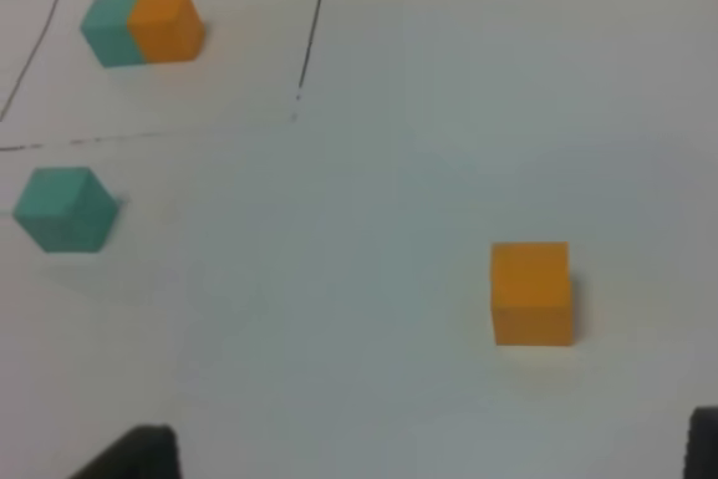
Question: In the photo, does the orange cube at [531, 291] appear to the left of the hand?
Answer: no

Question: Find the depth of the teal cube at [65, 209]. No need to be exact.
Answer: 0.47 m

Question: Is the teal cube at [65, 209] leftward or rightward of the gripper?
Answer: left

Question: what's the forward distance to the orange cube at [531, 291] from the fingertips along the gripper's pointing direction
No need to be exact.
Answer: 0.24 m

